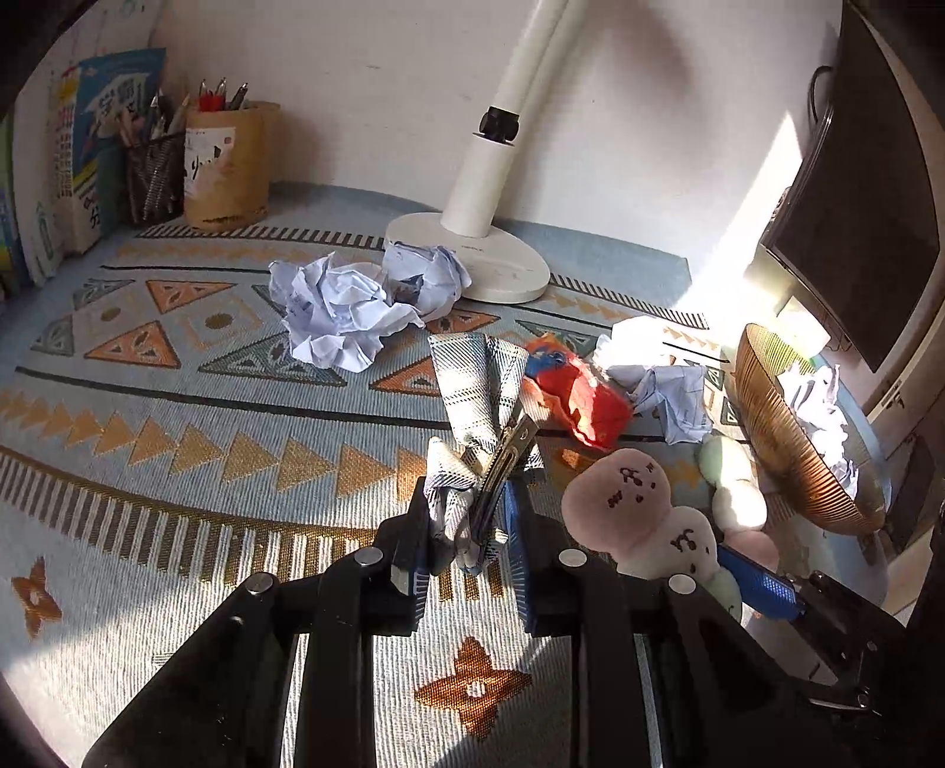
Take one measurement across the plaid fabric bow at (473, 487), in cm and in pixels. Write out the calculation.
Real size ≈ 7.9 cm
Endpoints: (470, 572), (479, 334)
Size in pixels = √((479 - 470)² + (572 - 334)²) = 238 px
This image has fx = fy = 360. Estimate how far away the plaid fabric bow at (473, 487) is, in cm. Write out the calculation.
Distance = focal length × real size / size in pixels = 360 × 7.9 / 238 = 11.9 cm
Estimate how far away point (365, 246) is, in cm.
29.4
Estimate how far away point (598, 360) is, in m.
0.253
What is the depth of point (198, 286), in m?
0.200
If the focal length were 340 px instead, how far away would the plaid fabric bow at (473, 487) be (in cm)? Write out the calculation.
Distance = focal length × real size / size in pixels = 340 × 7.9 / 238 = 11.3 cm
